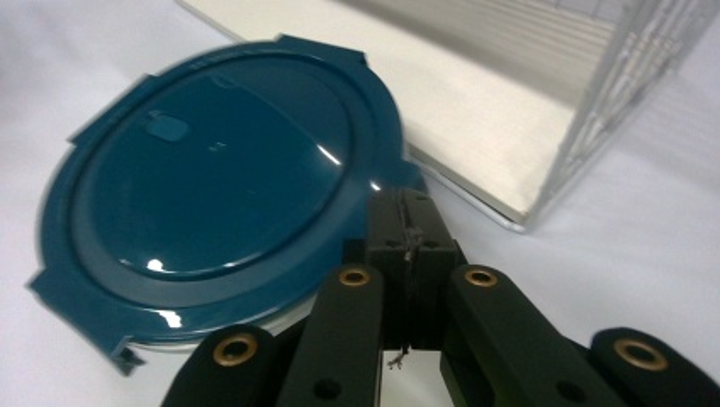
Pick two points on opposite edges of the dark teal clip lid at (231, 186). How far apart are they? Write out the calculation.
Actual size ≈ 13.0 cm
Opposite edges: (45, 262), (398, 120)
Size in the image = √((398 − 45)² + (262 − 120)²) = 380 px
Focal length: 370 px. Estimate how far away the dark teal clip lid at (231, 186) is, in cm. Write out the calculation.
Distance from the camera = focal length × actual size ÷ size in the image = 370 × 13.0 ÷ 380 = 12.7 cm
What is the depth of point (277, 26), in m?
0.293
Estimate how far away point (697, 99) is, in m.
0.203
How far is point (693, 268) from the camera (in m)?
0.158
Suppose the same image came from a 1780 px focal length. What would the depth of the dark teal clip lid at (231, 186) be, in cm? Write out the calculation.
Distance from the camera = focal length × actual size ÷ size in the image = 1780 × 13.0 ÷ 380 = 60.9 cm
